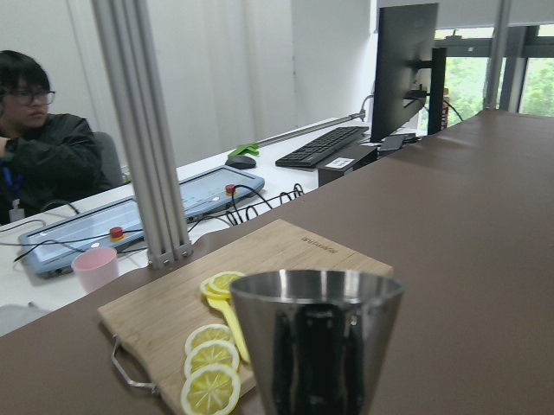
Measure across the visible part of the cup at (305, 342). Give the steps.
Physical span: about 5.1 cm
Opposite edges: (246, 342), (387, 342)
Apparent span = 387 - 246 = 141 px
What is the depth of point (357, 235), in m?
0.679
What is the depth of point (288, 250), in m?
0.622
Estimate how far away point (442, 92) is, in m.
1.138
